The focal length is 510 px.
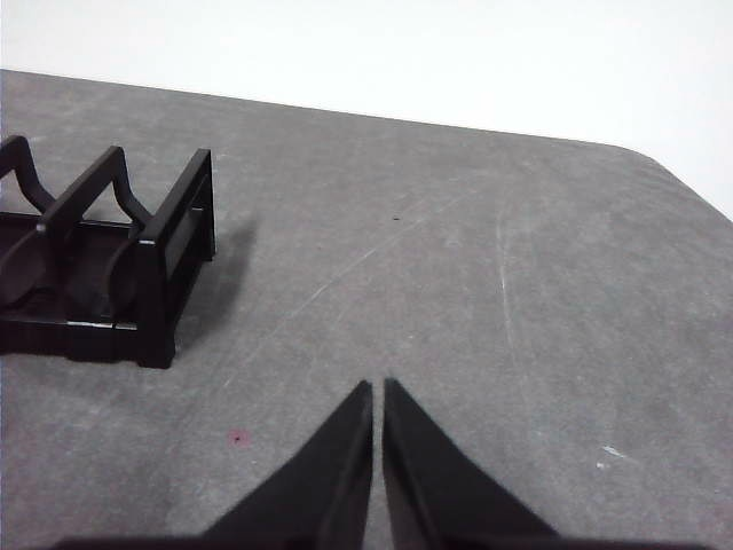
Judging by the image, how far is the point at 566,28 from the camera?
2.072 feet

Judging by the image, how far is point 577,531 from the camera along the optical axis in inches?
8.99

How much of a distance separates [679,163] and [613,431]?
22.95 inches

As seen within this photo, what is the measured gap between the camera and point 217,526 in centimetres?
7.0

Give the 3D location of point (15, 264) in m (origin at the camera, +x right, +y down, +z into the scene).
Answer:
(-0.203, -0.005, 0.293)

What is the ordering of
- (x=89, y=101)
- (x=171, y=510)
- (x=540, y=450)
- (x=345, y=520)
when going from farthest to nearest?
(x=89, y=101), (x=540, y=450), (x=171, y=510), (x=345, y=520)

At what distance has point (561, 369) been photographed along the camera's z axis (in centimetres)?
31.7

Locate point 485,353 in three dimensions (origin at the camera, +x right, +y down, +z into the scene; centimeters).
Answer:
(6.8, 5.0, 32.0)

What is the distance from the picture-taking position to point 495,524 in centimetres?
6.8

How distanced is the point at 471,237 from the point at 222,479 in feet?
0.952

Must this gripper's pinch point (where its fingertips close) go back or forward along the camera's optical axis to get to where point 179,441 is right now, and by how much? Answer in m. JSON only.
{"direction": "forward", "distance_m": 0.117}

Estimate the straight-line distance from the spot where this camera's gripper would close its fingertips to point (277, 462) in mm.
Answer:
136

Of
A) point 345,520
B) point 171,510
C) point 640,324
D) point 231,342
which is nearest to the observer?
point 345,520

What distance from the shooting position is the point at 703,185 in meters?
0.737

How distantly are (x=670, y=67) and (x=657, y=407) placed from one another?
53.2 cm

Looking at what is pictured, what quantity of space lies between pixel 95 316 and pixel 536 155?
0.549 m

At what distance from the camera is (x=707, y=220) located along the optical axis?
0.546 metres

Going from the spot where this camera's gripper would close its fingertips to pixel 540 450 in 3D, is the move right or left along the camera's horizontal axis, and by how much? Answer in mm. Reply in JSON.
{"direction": "right", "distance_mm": 82}

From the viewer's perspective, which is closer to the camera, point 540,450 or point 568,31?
point 540,450

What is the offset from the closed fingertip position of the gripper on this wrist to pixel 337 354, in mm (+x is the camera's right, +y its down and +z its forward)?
(-24, 18, 180)

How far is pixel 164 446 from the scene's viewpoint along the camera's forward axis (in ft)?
0.778

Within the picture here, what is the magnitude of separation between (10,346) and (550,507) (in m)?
0.278

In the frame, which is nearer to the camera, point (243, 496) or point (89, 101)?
point (243, 496)

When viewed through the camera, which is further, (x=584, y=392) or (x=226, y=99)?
(x=226, y=99)

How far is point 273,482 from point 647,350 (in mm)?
330

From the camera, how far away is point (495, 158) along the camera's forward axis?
62.2cm

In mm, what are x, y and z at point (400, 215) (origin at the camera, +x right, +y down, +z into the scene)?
(22, -52, 463)
